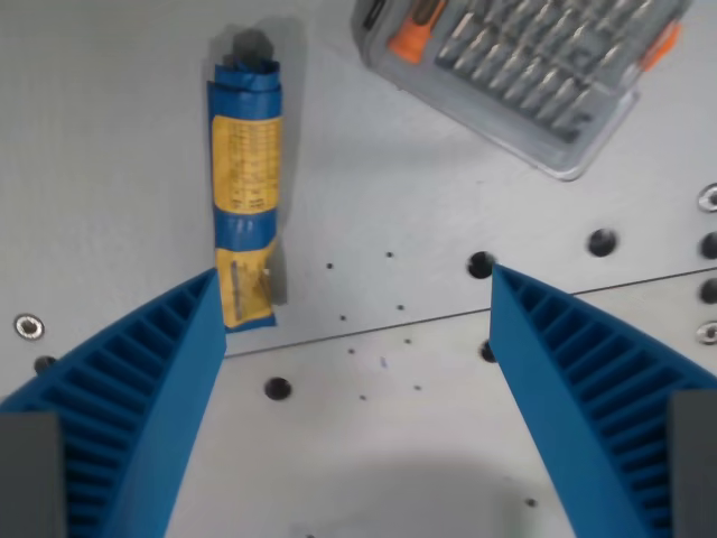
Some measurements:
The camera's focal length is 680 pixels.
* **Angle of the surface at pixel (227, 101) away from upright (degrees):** 59
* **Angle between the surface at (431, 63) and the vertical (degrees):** 80
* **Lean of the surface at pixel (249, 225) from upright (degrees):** 79
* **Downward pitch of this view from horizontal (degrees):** 64
